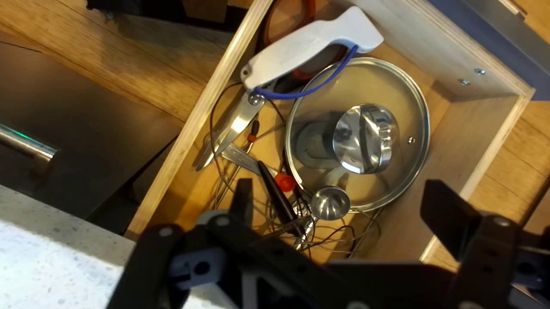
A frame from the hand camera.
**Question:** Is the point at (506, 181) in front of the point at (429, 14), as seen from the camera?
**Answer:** No

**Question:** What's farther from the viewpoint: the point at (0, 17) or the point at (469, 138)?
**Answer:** The point at (0, 17) is the more distant one.

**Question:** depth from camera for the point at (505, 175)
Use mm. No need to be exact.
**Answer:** About 1344 millimetres.

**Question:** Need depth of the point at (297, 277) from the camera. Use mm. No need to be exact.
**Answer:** It's about 81 millimetres away.

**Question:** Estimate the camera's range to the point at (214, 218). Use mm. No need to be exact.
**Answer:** Approximately 115 millimetres.

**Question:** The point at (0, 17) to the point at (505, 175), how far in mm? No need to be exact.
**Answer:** The distance is about 1892 millimetres.

